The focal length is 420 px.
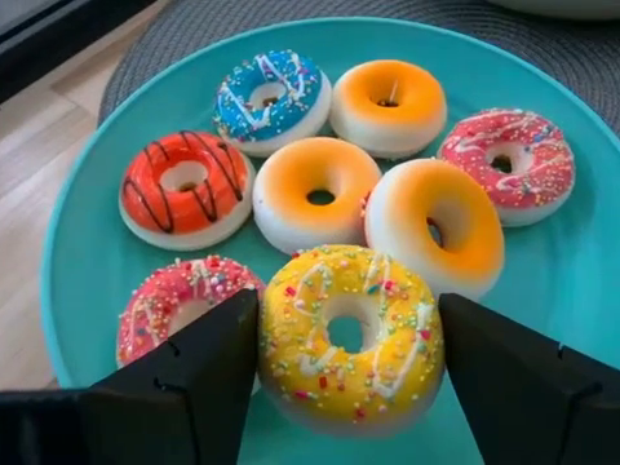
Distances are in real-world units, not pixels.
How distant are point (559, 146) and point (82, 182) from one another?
17.1 cm

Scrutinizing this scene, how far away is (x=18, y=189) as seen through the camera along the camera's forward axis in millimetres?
181

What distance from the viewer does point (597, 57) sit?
8.24 inches

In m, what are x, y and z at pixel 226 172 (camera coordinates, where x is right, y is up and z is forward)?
(-0.030, 0.021, 0.149)

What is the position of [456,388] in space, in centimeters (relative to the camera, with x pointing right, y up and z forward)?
(3.4, -3.6, 9.6)

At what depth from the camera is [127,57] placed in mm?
222

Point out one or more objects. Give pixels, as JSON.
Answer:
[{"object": "yellow donut", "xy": [349, 332]}]

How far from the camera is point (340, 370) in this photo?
0.289 ft

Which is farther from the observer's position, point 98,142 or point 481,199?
point 98,142

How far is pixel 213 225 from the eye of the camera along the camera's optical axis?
144mm

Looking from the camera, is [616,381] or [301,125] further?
[301,125]

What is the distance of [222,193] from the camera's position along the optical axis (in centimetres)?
14.6

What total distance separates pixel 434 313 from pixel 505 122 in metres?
0.095

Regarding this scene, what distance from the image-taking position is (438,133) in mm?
167

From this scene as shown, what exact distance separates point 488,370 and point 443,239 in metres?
0.056

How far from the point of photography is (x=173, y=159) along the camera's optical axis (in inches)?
6.09

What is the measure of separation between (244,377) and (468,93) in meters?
0.154

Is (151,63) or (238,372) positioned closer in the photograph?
(238,372)
